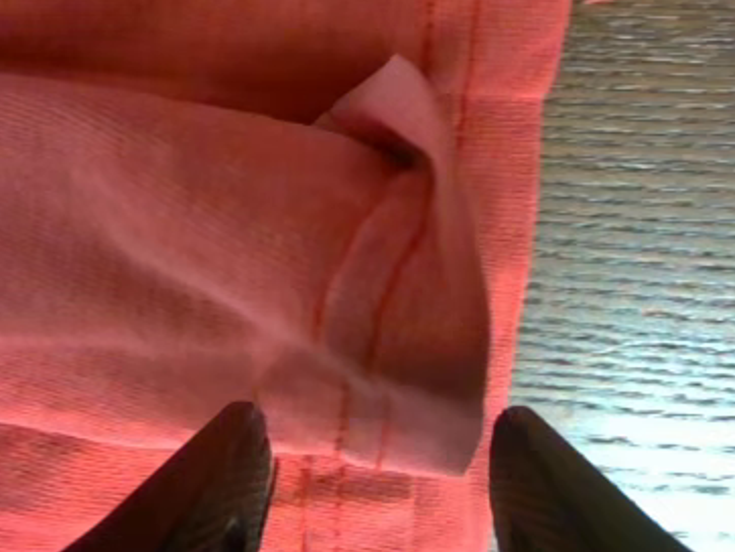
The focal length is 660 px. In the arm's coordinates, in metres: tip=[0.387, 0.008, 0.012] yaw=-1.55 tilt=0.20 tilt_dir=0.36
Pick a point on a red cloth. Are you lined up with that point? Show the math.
Red cloth: at (118, 199)
Going straight down, the gripper lands at: (383, 372)
Offset right in the picture ≈ -0.037 m
Offset up in the picture ≈ 0.033 m
Picture right, in the arm's axes = (cos(yaw), sin(yaw)) = (cos(-1.55), sin(-1.55)) = (0.021, -1.000)
Picture up, in the arm's axes = (-sin(yaw), cos(yaw)) = (1.000, 0.021)
Move = offset right × picture right + offset up × picture up = -0.037 × (0.021, -1.000) + 0.033 × (1.000, 0.021) = (0.032, 0.038) m
Target = tip + move = (0.387, 0.008) + (0.032, 0.038) = (0.419, 0.046) m
Length of the move = √(0.032² + 0.038²) = 0.050 m
Lined up (within 0.02 m)? 0.050 ≥ 0.02, so no
